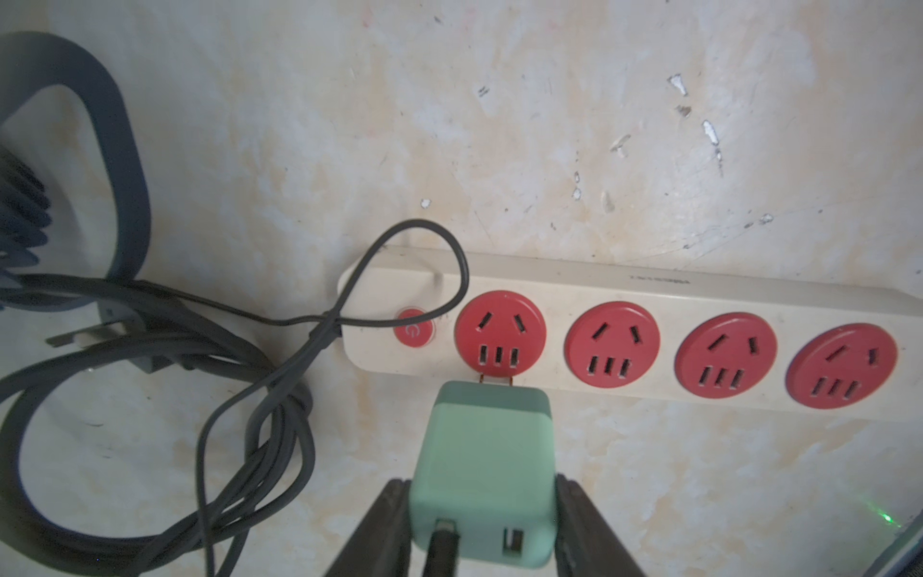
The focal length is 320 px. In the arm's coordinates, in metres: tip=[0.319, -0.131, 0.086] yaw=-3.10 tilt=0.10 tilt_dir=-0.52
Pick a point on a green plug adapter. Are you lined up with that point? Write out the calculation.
Green plug adapter: at (482, 485)
Spot straight below the gripper: (472, 487)
Gap right in the image ≈ 0.003 m
Gap up in the image ≈ 0.011 m
Image right, in the arm's axes = (cos(yaw), sin(yaw)) = (cos(-3.10), sin(-3.10)) = (-0.999, -0.042)
Image up, in the arm's axes = (-sin(yaw), cos(yaw)) = (0.042, -0.999)
Move = gap right × image right + gap up × image up = 0.003 × (-0.999, -0.042) + 0.011 × (0.042, -0.999) = (-0.003, -0.011) m
Goal = tip + move = (0.319, -0.131) + (-0.003, -0.011) = (0.316, -0.142) m
Length of the move = √((-0.003)² + (-0.011)²) = 0.011 m
Lined up (within 0.02 m)? 0.011 < 0.02, so yes
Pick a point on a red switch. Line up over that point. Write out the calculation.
Red switch: at (415, 335)
Spot straight below the gripper: (472, 487)
Gap right in the image ≈ -0.026 m
Gap up in the image ≈ 0.020 m
Image right, in the arm's axes = (cos(yaw), sin(yaw)) = (cos(-3.10), sin(-3.10)) = (-0.999, -0.042)
Image up, in the arm's axes = (-sin(yaw), cos(yaw)) = (0.042, -0.999)
Move = gap right × image right + gap up × image up = -0.026 × (-0.999, -0.042) + 0.020 × (0.042, -0.999) = (0.027, -0.019) m
Goal = tip + move = (0.319, -0.131) + (0.027, -0.019) = (0.346, -0.150) m
Length of the move = √(0.027² + (-0.019)²) = 0.033 m
Lined up to begin with (within 0.02 m)? 0.033 ≥ 0.02, so no
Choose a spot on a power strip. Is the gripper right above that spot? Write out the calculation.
Power strip: at (825, 315)
Spot straight below the gripper: (472, 487)
Gap right in the image ≈ 0.131 m
Gap up in the image ≈ 0.032 m
Image right, in the arm's axes = (cos(yaw), sin(yaw)) = (cos(-3.10), sin(-3.10)) = (-0.999, -0.042)
Image up, in the arm's axes = (-sin(yaw), cos(yaw)) = (0.042, -0.999)
Move = gap right × image right + gap up × image up = 0.131 × (-0.999, -0.042) + 0.032 × (0.042, -0.999) = (-0.130, -0.037) m
Goal = tip + move = (0.319, -0.131) + (-0.130, -0.037) = (0.189, -0.168) m
Length of the move = √((-0.130)² + (-0.037)²) = 0.135 m
Lined up (within 0.02 m)? 0.135 ≥ 0.02, so no
